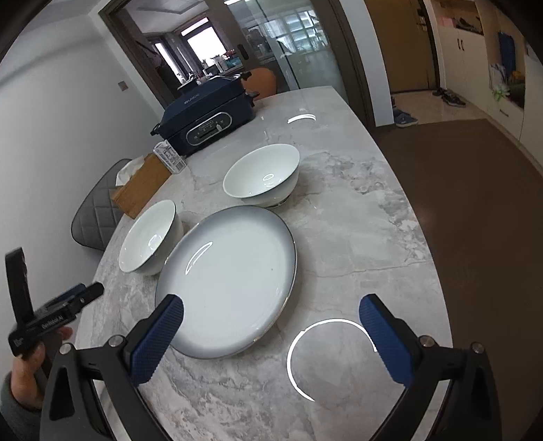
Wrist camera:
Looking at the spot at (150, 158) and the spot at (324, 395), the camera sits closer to the spot at (324, 395).
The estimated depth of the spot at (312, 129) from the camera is 426 millimeters.
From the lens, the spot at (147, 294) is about 310 millimeters away.
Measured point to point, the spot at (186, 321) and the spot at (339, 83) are 2011 millimeters apart.
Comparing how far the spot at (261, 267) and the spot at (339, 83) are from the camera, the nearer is the spot at (261, 267).
